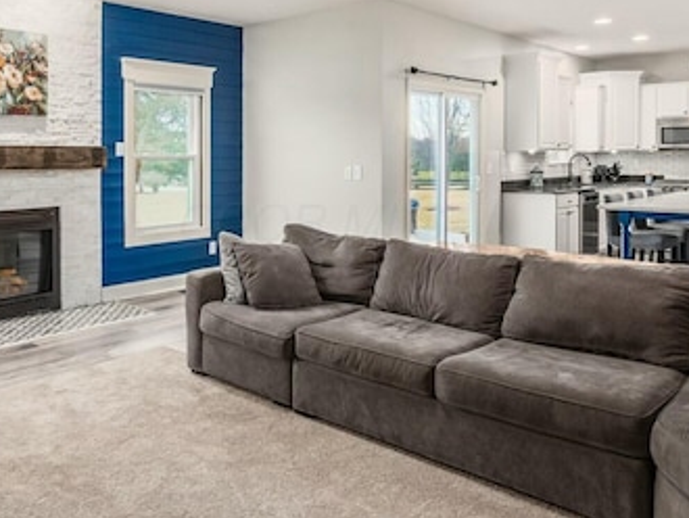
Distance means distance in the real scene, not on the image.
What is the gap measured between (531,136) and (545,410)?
20.4 feet

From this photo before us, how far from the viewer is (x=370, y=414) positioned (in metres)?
3.36

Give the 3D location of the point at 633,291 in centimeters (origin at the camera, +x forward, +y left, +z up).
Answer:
(312, -126, -13)

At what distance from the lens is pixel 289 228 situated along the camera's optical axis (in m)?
4.59

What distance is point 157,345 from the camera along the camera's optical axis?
5.02 m

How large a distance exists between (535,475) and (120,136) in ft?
16.3

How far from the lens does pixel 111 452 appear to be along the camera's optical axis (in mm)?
3225

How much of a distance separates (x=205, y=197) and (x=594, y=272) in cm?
471

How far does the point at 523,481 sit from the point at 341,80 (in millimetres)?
4444

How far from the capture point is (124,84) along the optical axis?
6321 millimetres

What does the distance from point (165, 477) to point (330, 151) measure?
4133mm

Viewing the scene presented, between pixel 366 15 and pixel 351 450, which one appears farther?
pixel 366 15

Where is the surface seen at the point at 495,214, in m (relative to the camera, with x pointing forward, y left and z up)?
(8.27, -1.77, 0.54)

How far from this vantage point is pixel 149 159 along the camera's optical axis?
6693 millimetres

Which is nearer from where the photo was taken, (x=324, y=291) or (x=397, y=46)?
(x=324, y=291)

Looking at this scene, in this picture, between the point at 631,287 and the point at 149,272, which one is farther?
the point at 149,272

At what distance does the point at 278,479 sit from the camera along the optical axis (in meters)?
3.00

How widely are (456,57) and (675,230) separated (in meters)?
2.77

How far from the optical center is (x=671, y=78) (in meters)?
9.85

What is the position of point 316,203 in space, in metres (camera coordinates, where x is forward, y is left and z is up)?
(6.78, 0.29, 0.55)

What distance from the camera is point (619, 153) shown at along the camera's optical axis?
416 inches

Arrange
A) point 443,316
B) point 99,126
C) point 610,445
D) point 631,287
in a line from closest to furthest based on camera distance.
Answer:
1. point 610,445
2. point 631,287
3. point 443,316
4. point 99,126

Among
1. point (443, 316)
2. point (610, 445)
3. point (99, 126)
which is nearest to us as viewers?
point (610, 445)
